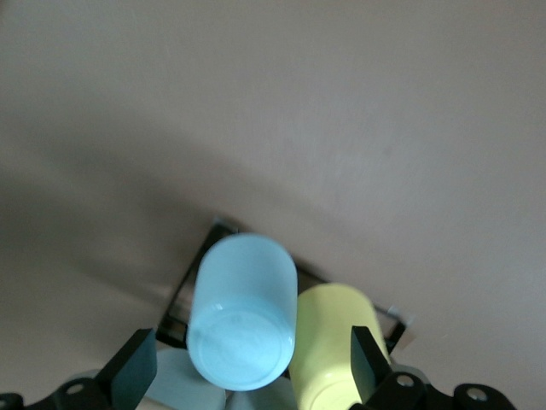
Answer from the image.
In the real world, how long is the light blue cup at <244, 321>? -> 10.1 centimetres
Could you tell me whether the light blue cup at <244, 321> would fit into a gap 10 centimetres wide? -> yes
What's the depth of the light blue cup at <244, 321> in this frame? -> 18.1 centimetres
